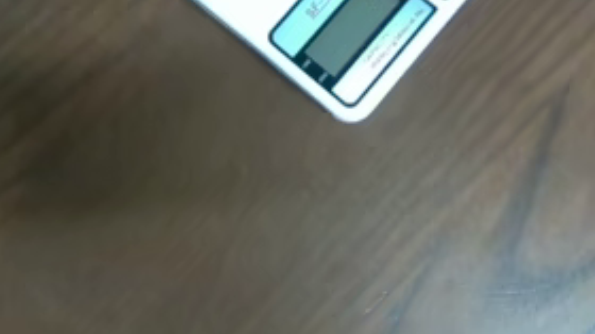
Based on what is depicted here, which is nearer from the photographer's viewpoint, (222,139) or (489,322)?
(489,322)

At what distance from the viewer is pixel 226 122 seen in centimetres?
35.2

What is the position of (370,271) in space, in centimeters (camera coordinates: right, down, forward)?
(3.5, 5.0, 33.7)

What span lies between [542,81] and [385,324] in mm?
143

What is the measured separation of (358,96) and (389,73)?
20 mm

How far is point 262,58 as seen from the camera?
35.5cm

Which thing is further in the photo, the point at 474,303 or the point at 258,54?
the point at 258,54

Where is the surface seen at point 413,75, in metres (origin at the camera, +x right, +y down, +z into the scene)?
(0.059, -0.047, 0.348)

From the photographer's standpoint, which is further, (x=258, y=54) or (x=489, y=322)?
(x=258, y=54)

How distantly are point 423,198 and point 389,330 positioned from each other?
65mm

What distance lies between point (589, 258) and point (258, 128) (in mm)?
172

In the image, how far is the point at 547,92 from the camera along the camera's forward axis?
0.343 meters

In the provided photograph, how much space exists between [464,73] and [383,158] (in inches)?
2.36

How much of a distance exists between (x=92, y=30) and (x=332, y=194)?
154 millimetres

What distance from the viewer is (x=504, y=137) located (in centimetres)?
34.1

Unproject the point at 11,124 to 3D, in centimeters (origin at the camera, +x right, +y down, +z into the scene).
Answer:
(-14.9, -2.2, 36.0)

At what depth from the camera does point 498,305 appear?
331 millimetres

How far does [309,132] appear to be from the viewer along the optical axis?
1.143 ft

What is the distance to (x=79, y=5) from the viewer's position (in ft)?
1.205

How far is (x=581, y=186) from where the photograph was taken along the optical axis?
336 millimetres

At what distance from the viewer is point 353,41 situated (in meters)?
0.336
